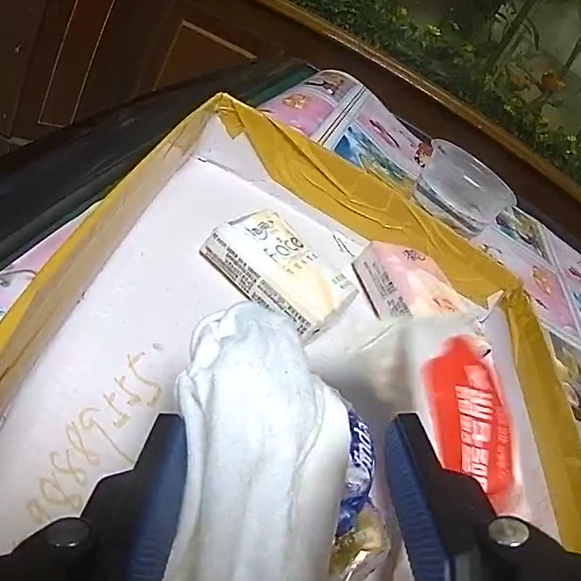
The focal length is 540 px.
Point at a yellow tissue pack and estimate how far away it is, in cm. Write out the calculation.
Pixel: (283, 266)
Edges: (224, 223), (337, 316)
Span in pixels = sqrt((337 - 224)^2 + (316 - 223)^2) = 146 px
Real span ≈ 6.7 cm
Distance from the camera = focal length * real span / span in pixels = 540 * 6.7 / 146 = 24.8 cm
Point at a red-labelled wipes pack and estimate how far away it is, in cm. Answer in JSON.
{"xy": [469, 407], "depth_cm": 19.1}
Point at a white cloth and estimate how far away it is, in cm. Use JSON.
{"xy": [248, 539], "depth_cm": 10.5}
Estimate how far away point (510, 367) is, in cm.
30.7
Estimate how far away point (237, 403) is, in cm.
12.2
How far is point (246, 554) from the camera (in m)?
0.103
